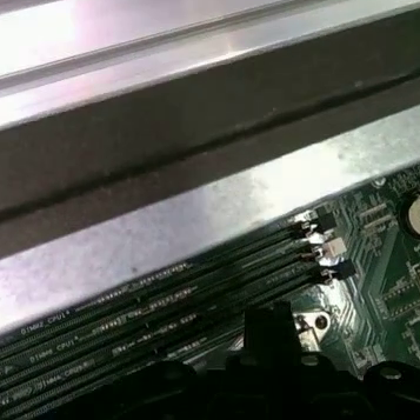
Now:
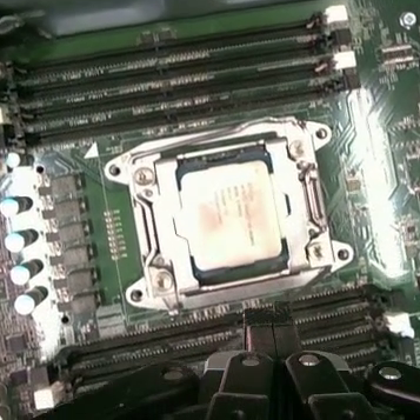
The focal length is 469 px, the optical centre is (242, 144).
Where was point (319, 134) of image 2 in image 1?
[318, 323]
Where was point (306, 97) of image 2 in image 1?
[298, 287]
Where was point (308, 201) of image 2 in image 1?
hidden
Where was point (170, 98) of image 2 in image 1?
[153, 328]
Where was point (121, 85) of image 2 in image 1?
[94, 324]
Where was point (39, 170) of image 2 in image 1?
out of view
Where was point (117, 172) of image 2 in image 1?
out of view
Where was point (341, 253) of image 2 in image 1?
out of view
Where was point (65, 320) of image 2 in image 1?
out of view
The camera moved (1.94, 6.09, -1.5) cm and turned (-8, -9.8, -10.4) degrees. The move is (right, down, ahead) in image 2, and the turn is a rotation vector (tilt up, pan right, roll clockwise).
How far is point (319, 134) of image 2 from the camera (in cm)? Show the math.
Same point in image 1: (318, 323)
Lens distortion: small
With the camera's turn undone = (318, 323) rotated by (8, 9.8, 10.4) degrees = (370, 274)
Shift in y = 274 - 134 = 140 px
Pixels from centre = 274 - 144 = 130 px
Depth = (focal length * move down - pixels from centre * move ahead) / shift = (469 * 6.09 - 130 * (-1.5)) / 140 = (2856.21 - (-195)) / 140 = 3051.21 / 140 = 21.8 cm
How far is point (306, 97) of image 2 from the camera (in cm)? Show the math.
Same point in image 1: (298, 287)
Lens distortion: small
With the camera's turn undone = (298, 287) rotated by (8, 9.8, 10.4) degrees = (357, 236)
Shift in y = 236 - 97 = 139 px
Pixels from centre = 236 - 144 = 92 px
Depth = (focal length * move down - pixels from centre * move ahead) / shift = (469 * 6.09 - 92 * (-1.5)) / 139 = (2856.21 - (-138)) / 139 = 2994.21 / 139 = 21.5 cm
